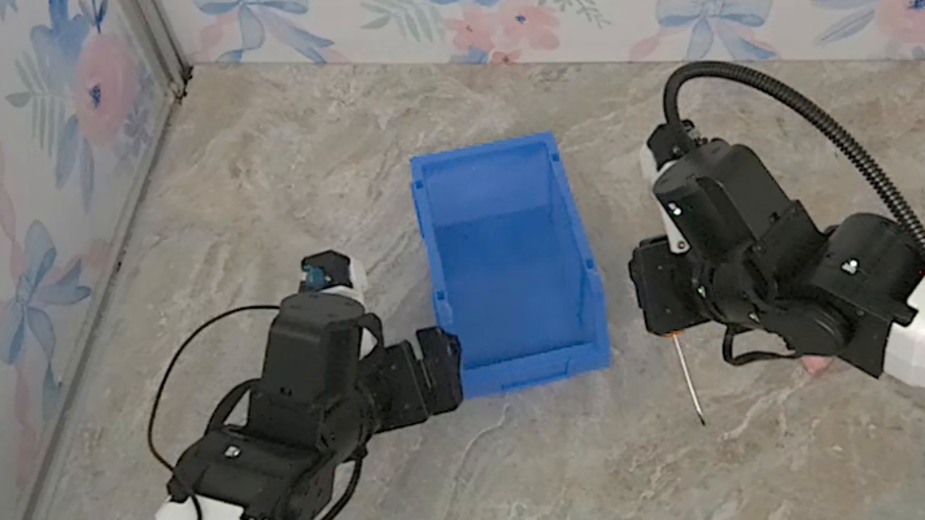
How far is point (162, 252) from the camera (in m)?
1.063
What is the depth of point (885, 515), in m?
0.882
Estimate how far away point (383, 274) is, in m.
1.039
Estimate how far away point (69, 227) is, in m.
0.985
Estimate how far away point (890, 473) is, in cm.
90.5
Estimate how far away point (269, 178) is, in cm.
112.2
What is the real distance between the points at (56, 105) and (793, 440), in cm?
82.4
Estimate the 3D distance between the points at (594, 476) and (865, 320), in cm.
45.6
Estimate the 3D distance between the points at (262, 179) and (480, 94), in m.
0.279
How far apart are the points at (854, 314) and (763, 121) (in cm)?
67.0
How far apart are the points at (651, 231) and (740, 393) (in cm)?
21.2
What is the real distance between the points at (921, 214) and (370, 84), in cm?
67.7
